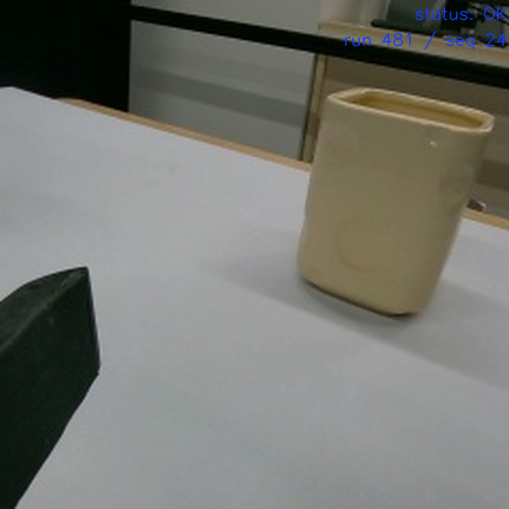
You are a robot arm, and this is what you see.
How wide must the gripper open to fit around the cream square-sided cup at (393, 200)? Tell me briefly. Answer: Around 8.0 centimeters, I'd say.
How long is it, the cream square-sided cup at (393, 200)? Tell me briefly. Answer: 13.2 centimeters, roughly.
